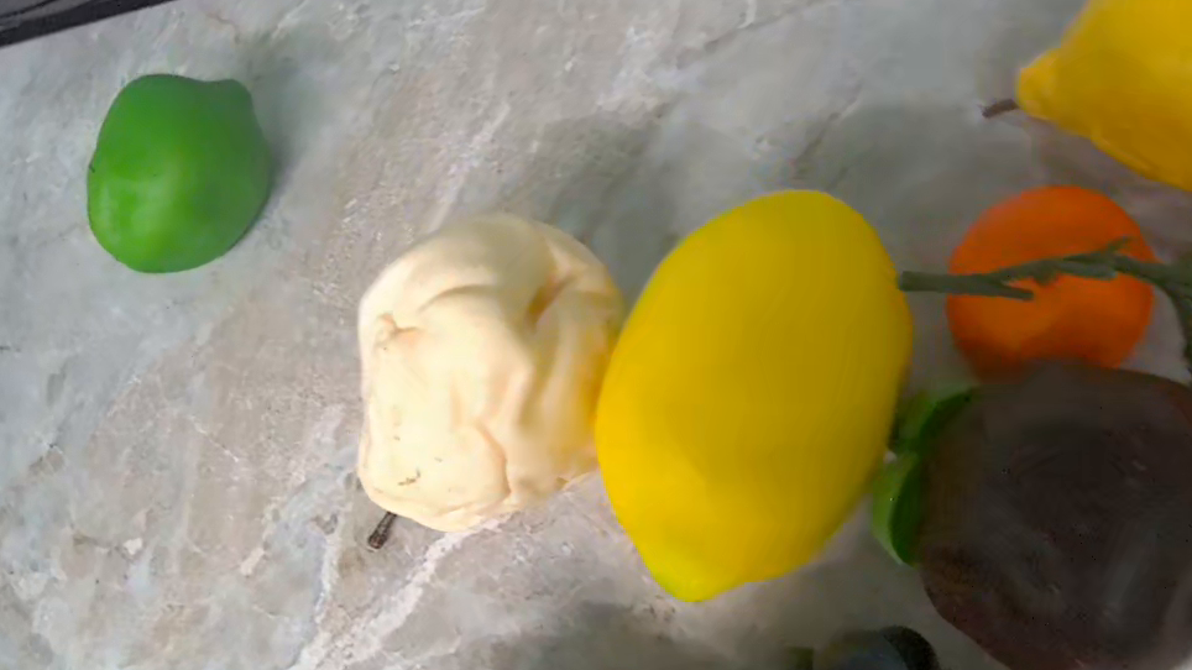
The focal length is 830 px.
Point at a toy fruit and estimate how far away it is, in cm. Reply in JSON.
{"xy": [745, 415], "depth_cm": 17.1}
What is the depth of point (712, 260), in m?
0.188
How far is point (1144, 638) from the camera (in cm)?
14.1
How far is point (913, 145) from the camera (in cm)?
22.5
